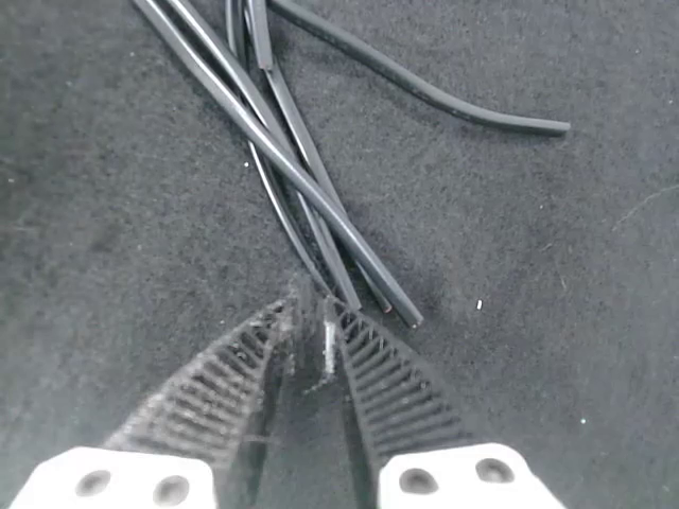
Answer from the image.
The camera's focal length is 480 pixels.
Point (231, 50) — depth?
5.0 inches
Point (70, 343) — depth?
4.7 inches
Point (79, 235) — depth?
4.7 inches
